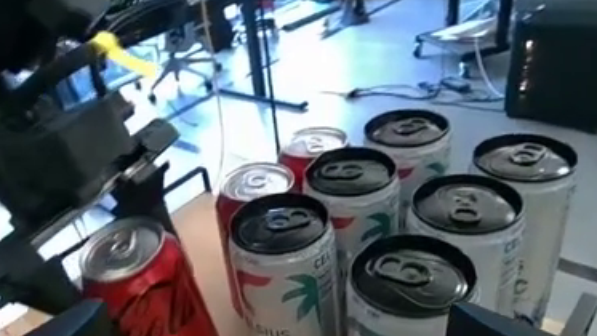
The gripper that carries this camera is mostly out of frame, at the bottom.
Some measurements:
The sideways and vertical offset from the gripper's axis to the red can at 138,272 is 2.8 inches to the left and 2.9 inches down.
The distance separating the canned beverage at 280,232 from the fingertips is 6.5 inches.
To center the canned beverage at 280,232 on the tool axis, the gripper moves 0.4 inches to the right and 1.6 inches down.
